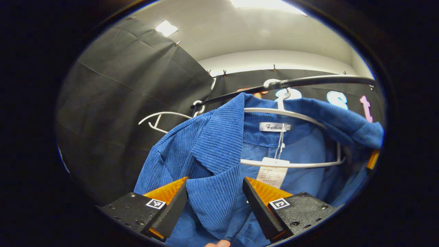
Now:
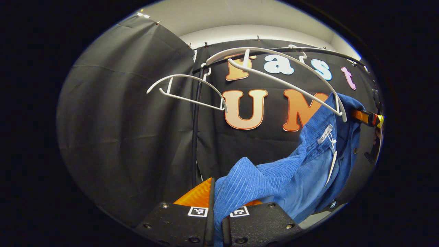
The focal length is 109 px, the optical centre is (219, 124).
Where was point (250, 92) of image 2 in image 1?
hidden
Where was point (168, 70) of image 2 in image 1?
[184, 96]
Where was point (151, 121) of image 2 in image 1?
[156, 139]
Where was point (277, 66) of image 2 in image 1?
hidden
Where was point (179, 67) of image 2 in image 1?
[195, 94]
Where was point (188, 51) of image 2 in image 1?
[206, 79]
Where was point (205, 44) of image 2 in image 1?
[224, 72]
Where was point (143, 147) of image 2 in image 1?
[142, 158]
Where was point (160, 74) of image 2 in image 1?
[174, 100]
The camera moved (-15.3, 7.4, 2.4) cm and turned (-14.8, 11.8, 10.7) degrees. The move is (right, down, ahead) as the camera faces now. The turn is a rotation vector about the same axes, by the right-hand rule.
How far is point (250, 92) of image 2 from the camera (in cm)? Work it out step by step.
Match in image 1: hidden, so can't triangulate
Estimated depth ≈ 70.0 cm
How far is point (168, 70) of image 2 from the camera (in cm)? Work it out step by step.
Match in image 1: (184, 96)
Lens distortion: too large to triangulate
Estimated depth ≈ 66.8 cm
